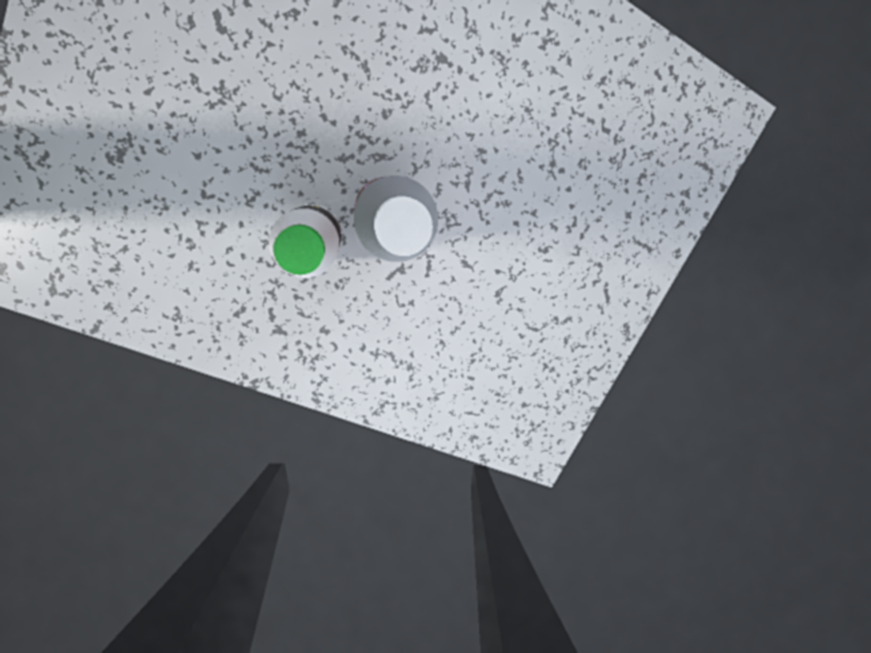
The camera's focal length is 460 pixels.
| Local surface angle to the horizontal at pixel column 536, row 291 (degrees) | 0 |
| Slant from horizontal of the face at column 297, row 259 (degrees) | 0 |
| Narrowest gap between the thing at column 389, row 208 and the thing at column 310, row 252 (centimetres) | 1.4 |
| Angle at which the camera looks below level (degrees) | 70 |
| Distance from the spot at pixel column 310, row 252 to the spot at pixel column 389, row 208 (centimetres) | 7.2 |
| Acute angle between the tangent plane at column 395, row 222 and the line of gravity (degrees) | 90 |
